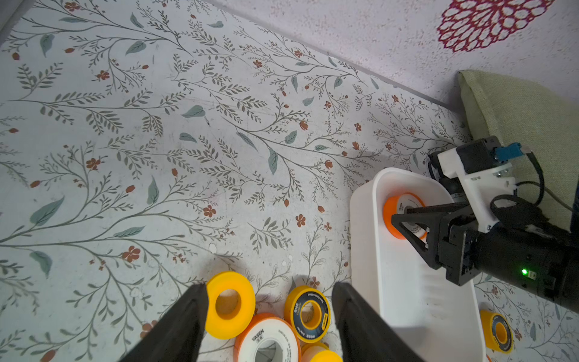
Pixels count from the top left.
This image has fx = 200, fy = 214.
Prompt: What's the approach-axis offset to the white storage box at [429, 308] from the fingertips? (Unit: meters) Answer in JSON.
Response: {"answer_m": 0.131}

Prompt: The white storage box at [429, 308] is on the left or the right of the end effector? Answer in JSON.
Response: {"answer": "right"}

